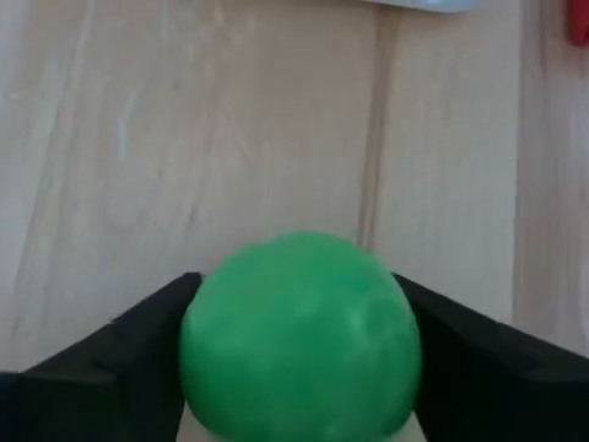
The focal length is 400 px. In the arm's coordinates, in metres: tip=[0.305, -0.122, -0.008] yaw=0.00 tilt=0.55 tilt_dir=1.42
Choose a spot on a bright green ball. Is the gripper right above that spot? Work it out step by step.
Bright green ball: at (296, 334)
Going straight down, the gripper lands at: (294, 294)
Gap right in the image ≈ -0.007 m
Gap up in the image ≈ -0.008 m
Image right, in the arm's axes = (cos(yaw), sin(yaw)) = (cos(0.00), sin(0.00)) = (1.000, 0.000)
Image up, in the arm's axes = (-sin(yaw), cos(yaw)) = (0.000, 1.000)
Move = gap right · image right + gap up · image up = -0.007 · (1.000, 0.000) + (-0.008) · (0.000, 1.000) = (-0.007, -0.008) m
Goal = tip + move = (0.305, -0.122) + (-0.007, -0.008) = (0.298, -0.130) m
Length of the move = √((-0.007)² + (-0.008)²) = 0.011 m
Lined up (within 0.02 m)? 0.011 < 0.02, so yes
